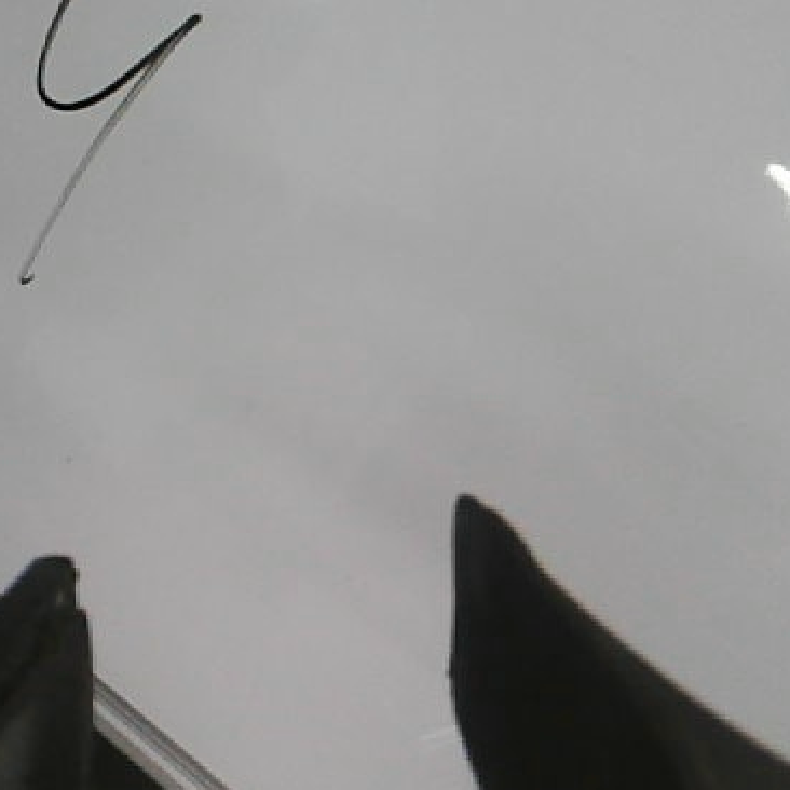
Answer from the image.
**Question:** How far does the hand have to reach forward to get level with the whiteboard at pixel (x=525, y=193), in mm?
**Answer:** ~242mm

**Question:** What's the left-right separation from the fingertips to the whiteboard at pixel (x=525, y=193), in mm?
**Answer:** right: 82mm

